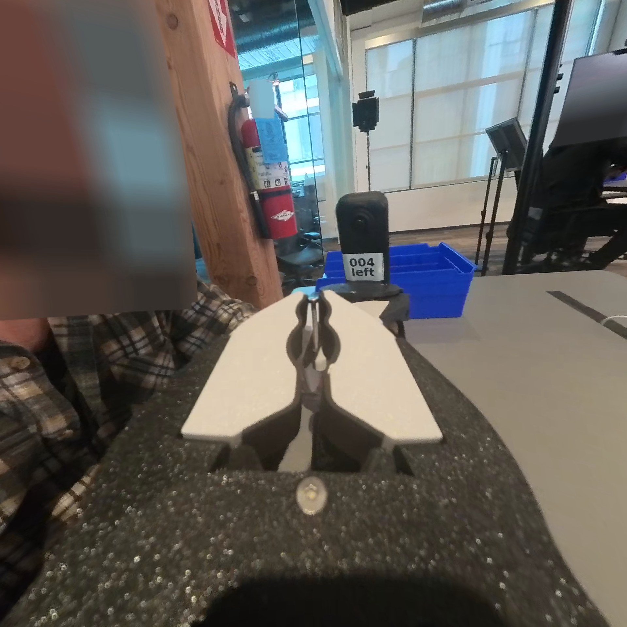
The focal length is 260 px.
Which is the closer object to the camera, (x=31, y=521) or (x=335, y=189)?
(x=31, y=521)

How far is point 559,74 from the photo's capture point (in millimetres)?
899

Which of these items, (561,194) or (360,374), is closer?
(360,374)

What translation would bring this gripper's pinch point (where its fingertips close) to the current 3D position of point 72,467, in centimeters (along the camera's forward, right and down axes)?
(13.1, -25.2, 17.0)

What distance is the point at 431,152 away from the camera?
14.345 feet

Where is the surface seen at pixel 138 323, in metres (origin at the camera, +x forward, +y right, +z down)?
(0.342, -0.228, 0.013)

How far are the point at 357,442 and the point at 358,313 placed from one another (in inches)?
2.10

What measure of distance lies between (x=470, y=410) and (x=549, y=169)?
2480mm

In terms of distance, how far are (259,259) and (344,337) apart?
2.471ft

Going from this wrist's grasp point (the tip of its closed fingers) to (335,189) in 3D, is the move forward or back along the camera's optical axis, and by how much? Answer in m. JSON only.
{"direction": "forward", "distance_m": 4.186}

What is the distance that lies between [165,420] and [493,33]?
583.1 cm

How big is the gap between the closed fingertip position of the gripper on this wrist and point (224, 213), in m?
0.688

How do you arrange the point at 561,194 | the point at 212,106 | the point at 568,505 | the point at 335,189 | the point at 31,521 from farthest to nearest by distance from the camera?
the point at 335,189
the point at 561,194
the point at 212,106
the point at 31,521
the point at 568,505

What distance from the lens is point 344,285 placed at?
0.260 m

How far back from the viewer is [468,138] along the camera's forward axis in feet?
13.833

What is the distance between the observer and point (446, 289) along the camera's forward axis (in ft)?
1.566

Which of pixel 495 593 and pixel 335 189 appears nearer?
pixel 495 593

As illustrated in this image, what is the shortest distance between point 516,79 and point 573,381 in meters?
5.558

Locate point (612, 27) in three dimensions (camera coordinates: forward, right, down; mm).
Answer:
(3375, 3835, -3664)

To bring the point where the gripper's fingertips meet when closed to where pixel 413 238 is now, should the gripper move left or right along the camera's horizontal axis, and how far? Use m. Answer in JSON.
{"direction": "right", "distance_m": 1.725}

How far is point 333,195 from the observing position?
14.108 ft

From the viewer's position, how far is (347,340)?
9.4cm

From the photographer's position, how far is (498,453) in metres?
0.061

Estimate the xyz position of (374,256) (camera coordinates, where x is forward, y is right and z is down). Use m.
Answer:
(0.248, 0.057, -0.054)

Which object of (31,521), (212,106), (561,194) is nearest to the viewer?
(31,521)

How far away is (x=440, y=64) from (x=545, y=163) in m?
3.367

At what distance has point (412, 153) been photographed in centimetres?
440.5
